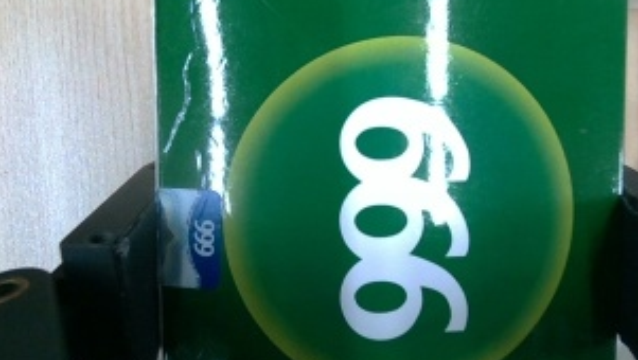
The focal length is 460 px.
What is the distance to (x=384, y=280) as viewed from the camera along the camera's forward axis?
0.076m

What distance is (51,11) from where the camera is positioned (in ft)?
0.478

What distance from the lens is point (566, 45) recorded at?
7.1 cm

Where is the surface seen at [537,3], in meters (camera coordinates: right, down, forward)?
(0.035, -0.028, 0.070)

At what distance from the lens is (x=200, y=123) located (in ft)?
0.240

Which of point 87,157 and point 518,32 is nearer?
point 518,32

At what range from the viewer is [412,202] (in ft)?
0.244

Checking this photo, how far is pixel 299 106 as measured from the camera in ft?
0.236

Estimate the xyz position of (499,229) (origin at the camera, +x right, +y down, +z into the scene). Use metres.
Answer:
(0.030, 0.008, 0.075)

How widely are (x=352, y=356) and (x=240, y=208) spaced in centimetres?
3.1

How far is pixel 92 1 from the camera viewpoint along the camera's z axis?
0.478ft

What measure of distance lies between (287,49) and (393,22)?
0.017 m

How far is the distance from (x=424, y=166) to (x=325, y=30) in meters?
0.027

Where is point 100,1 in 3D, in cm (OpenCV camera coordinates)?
(-6.9, -5.7, 14.6)

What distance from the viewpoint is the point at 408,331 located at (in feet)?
0.255

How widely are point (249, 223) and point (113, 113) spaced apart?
0.318ft

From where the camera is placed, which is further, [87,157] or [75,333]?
[87,157]

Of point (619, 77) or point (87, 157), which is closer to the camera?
point (619, 77)

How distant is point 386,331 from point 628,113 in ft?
0.450

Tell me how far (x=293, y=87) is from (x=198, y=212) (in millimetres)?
25

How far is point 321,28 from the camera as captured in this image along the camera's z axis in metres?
0.070
